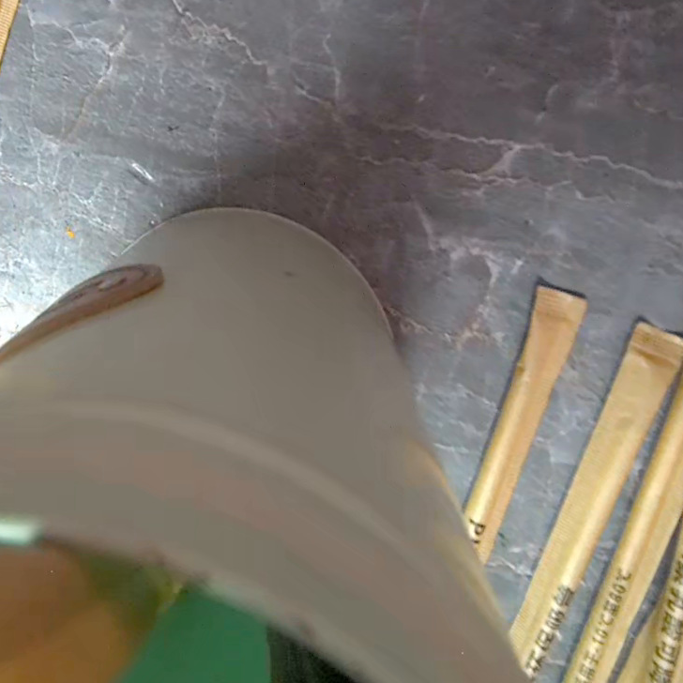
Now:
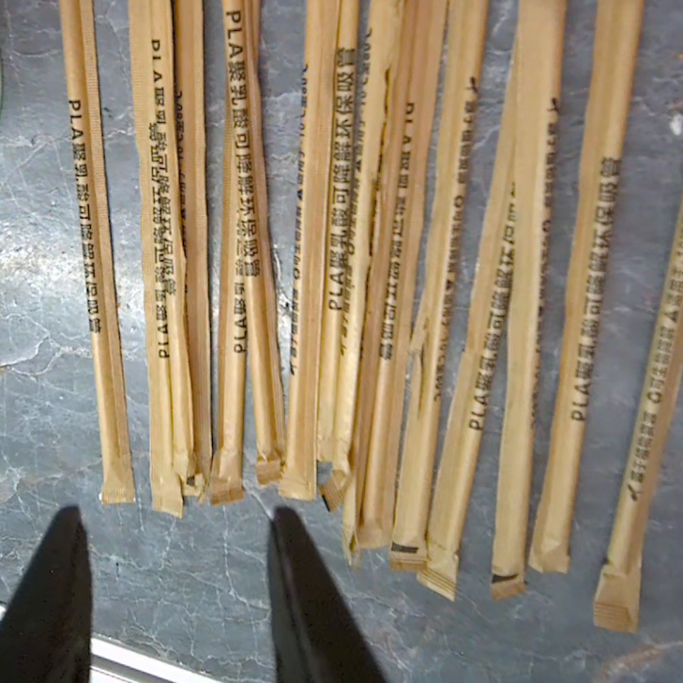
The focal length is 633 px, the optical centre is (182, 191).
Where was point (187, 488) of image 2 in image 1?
out of view
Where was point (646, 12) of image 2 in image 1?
out of view
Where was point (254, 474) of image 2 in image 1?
out of view
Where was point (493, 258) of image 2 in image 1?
out of view
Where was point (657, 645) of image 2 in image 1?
out of view
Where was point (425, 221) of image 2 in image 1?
out of view
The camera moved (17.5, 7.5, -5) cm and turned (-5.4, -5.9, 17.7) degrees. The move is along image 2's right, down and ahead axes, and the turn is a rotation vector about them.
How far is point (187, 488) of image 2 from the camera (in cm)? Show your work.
Same point in image 1: out of view, so can't triangulate
Depth ≈ 27.5 cm
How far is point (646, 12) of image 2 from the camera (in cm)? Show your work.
Same point in image 1: out of view, so can't triangulate
Depth ≈ 19.7 cm
